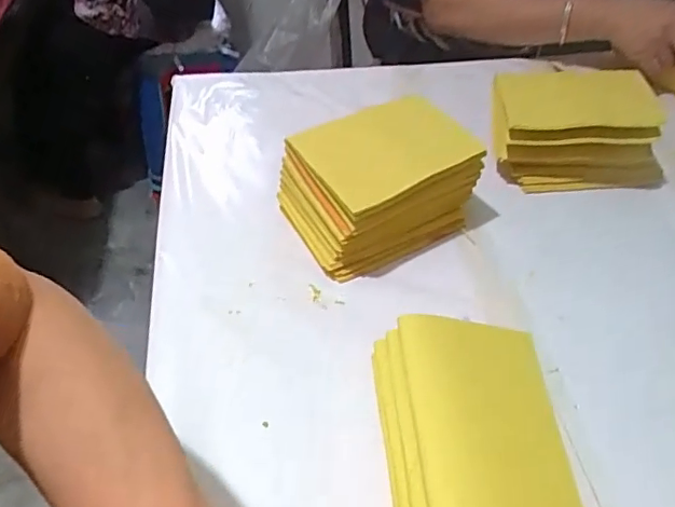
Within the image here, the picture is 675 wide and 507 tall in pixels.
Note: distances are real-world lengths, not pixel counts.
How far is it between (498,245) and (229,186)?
1.039 feet

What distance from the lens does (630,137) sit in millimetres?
626

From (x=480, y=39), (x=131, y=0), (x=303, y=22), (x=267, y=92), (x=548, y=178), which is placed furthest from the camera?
(x=131, y=0)

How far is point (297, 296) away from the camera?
1.844 feet

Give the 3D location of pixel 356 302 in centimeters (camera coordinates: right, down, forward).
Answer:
(1.8, 4.6, 56.1)

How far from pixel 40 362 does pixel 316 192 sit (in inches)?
12.64

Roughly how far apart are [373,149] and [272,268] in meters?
0.150

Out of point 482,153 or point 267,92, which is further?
point 267,92

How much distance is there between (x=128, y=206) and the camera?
2.112 m

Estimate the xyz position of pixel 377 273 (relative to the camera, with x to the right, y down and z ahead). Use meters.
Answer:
(0.040, 0.020, 0.594)

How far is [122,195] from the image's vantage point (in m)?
2.121

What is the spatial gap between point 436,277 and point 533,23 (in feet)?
1.819

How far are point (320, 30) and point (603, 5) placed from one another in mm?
614

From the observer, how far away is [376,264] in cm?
59.7

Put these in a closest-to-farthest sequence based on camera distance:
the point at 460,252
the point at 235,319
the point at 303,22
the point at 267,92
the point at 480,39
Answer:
the point at 235,319
the point at 460,252
the point at 267,92
the point at 480,39
the point at 303,22

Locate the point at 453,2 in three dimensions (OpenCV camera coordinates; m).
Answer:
(0.179, -0.387, 0.929)

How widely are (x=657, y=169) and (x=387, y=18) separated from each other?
24.89 inches

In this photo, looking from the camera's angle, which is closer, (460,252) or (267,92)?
(460,252)

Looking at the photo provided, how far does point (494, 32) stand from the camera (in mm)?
974

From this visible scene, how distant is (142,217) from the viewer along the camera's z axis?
79.67 inches

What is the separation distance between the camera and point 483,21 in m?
0.957

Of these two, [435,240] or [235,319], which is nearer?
[235,319]

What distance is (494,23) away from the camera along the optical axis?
3.125 feet
